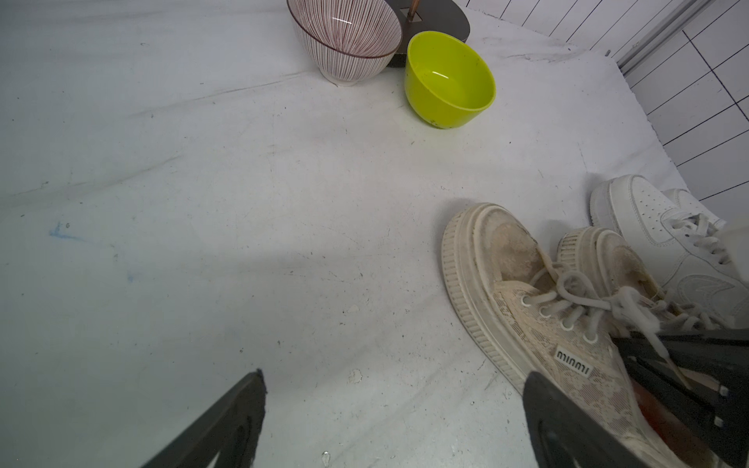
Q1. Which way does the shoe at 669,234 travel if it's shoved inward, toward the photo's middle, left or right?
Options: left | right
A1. left

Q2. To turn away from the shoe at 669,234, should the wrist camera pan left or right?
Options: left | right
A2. left

